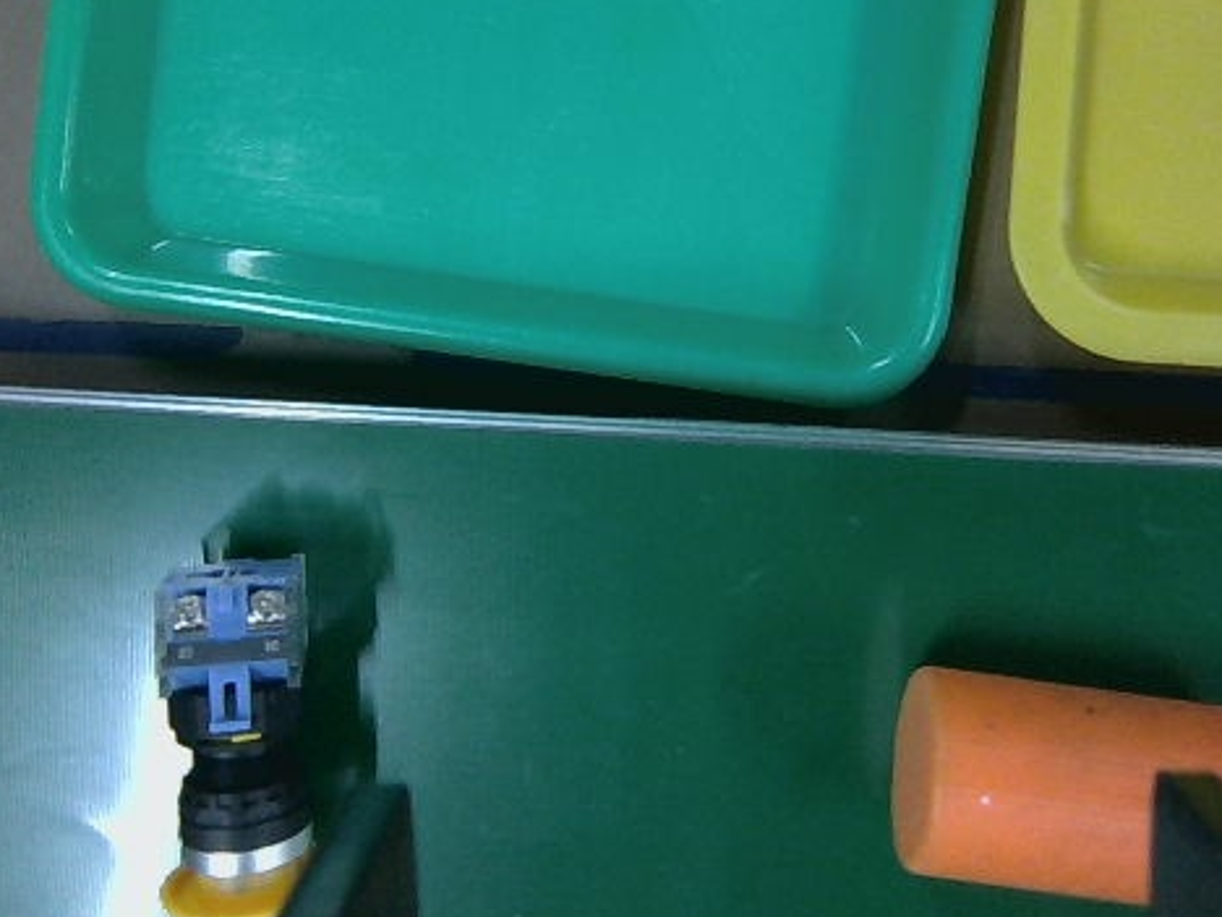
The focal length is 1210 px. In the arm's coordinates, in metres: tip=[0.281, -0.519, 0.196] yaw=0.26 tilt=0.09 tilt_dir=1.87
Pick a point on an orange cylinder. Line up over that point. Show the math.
Orange cylinder: pixel (1024, 777)
Going straight down, the gripper lands at: (738, 593)
Error right in the image ≈ 0.060 m
Error up in the image ≈ -0.034 m
Image right, in the arm's axes = (cos(yaw), sin(yaw)) = (cos(0.26), sin(0.26)) = (0.966, 0.257)
Image up, in the arm's axes = (-sin(yaw), cos(yaw)) = (-0.257, 0.966)
Move = error right * image right + error up * image up = 0.060 * (0.966, 0.257) + (-0.034) * (-0.257, 0.966) = (0.067, -0.017) m
Target = tip + move = (0.281, -0.519) + (0.067, -0.017) = (0.348, -0.536) m
Length of the move = sqrt(0.067^2 + (-0.017)^2) = 0.069 m
Lined up to begin with (within 0.02 m)? 0.069 >= 0.02, so no
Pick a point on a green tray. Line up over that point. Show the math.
Green tray: pixel (554, 53)
Going straight down, the gripper lands at: (738, 593)
Error right in the image ≈ -0.048 m
Error up in the image ≈ 0.144 m
Image right, in the arm's axes = (cos(yaw), sin(yaw)) = (cos(0.26), sin(0.26)) = (0.966, 0.257)
Image up, in the arm's axes = (-sin(yaw), cos(yaw)) = (-0.257, 0.966)
Move = error right * image right + error up * image up = -0.048 * (0.966, 0.257) + 0.144 * (-0.257, 0.966) = (-0.083, 0.127) m
Target = tip + move = (0.281, -0.519) + (-0.083, 0.127) = (0.198, -0.392) m
Length of the move = sqrt((-0.083)^2 + 0.127^2) = 0.152 m
Lined up to begin with (within 0.02 m)? 0.152 >= 0.02, so no
